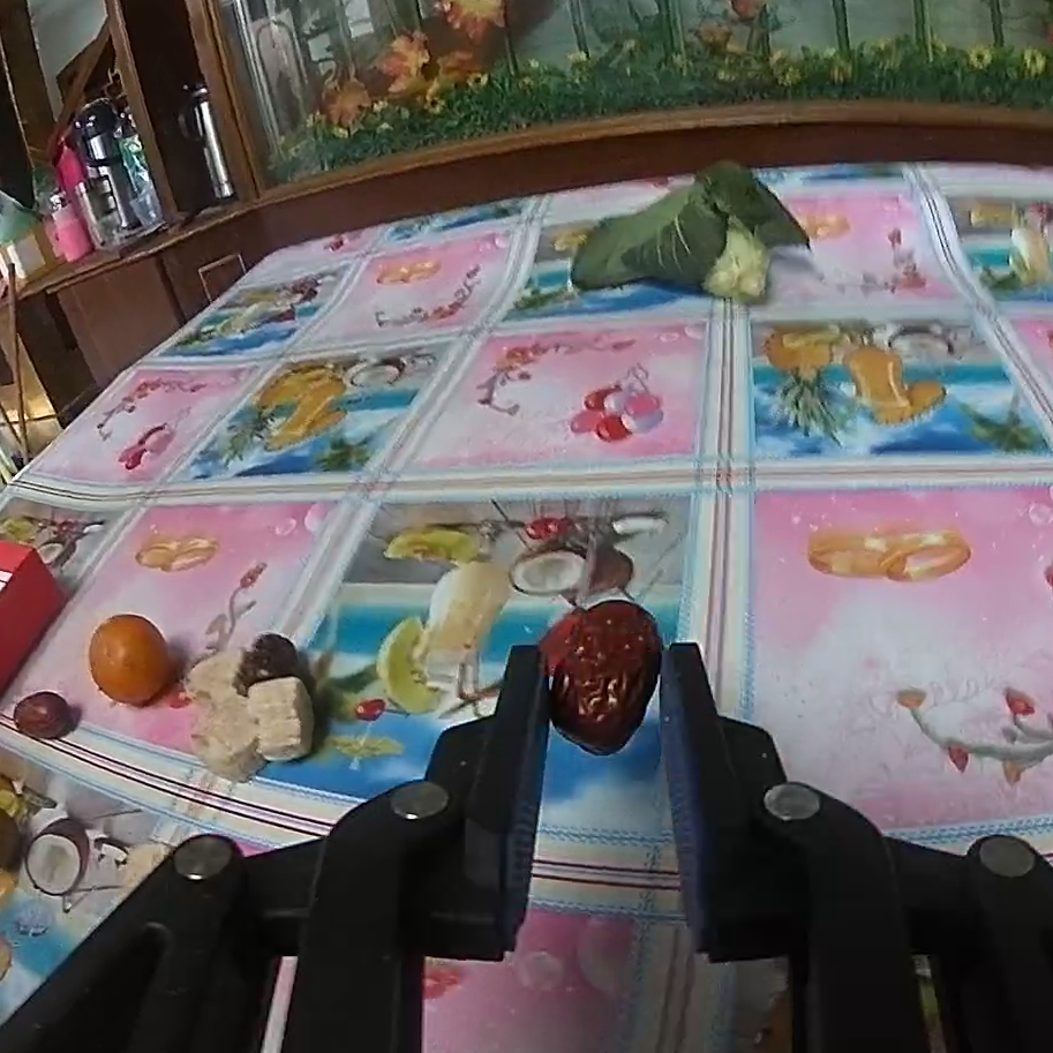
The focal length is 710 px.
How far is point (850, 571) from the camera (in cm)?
21.2
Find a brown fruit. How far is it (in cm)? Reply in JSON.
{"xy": [129, 657], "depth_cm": 20.0}
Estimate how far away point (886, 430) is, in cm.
26.7
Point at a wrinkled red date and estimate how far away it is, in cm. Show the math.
Position in the image: (603, 653)
Opposite edges: (596, 604), (615, 751)
Apparent span = sqrt((615 - 596)^2 + (751 - 604)^2) = 148 px
Physical span: about 2.7 cm
Distance from the camera = focal length * physical span / apparent span = 710 * 2.7 / 148 = 13.0 cm
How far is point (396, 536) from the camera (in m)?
0.261
